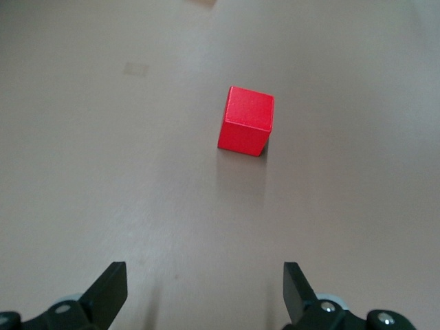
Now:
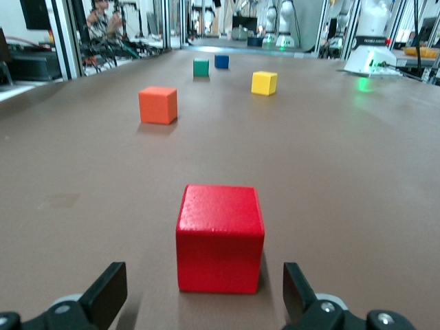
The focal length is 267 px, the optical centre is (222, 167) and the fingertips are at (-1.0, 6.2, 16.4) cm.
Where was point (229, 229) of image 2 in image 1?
[252, 124]
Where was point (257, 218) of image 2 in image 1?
[269, 120]
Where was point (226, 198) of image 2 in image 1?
[254, 102]
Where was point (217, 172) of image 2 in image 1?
[249, 60]
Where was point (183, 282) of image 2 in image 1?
[221, 144]
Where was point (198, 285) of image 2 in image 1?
[229, 147]
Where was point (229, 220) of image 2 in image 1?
[253, 118]
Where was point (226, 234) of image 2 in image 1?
[250, 127]
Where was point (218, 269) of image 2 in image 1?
[241, 142]
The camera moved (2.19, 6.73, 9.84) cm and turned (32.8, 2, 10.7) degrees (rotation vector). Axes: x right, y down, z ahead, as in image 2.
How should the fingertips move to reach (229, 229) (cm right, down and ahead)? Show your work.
Match in image 1: (252, 124)
Lens distortion: small
With the camera's turn undone = (252, 124) rotated by (-32.8, -2, -10.7) degrees = (250, 278)
Parallax in y = 278 − 229 = 49 px
Pixels from centre = 278 − 167 = 111 px
Depth = (focal length × move down − pixels from centre × move ahead) / parallax = (267 × 6.73 − 111 × 9.84) / 49 = (1796.91 − 1092.24) / 49 = 704.67 / 49 = 14.4 cm
Right of the camera = (x − centre x) × depth / focal length = (229 − 222) × 14.4 / 267 = 0.4 cm
Down from the camera = (y − centre y) × depth / focal length = (229 − 167) × 14.4 / 267 = 3.3 cm
Offset = (right, down, depth) − fingertips = (0.4, 3.3, 14.4) − (-1.0, 6.2, 16.4) = (1.4, -2.9, -2.0) cm
Would the fingertips close on that exact spot? no
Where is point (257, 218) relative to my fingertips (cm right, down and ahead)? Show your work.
Match in image 1: (269, 120)
Lens distortion: small
With the camera's turn undone = (269, 120) rotated by (-32.8, -2, -10.7) degrees = (267, 270)
Parallax in y = 270 − 218 = 52 px
Pixels from centre = 270 − 167 = 103 px
Depth = (focal length × move down − pixels from centre × move ahead) / parallax = (267 × 6.73 − 103 × 9.84) / 52 = (1796.91 − 1013.52) / 52 = 783.39 / 52 = 15.1 cm
Right of the camera = (x − centre x) × depth / focal length = (257 − 222) × 15.1 / 267 = 2.0 cm
Down from the camera = (y − centre y) × depth / focal length = (218 − 167) × 15.1 / 267 = 2.9 cm
Offset = (right, down, depth) − fingertips = (2.0, 2.9, 15.1) − (-1.0, 6.2, 16.4) = (3.0, -3.3, -1.3) cm
Would the fingertips close on that exact spot? no
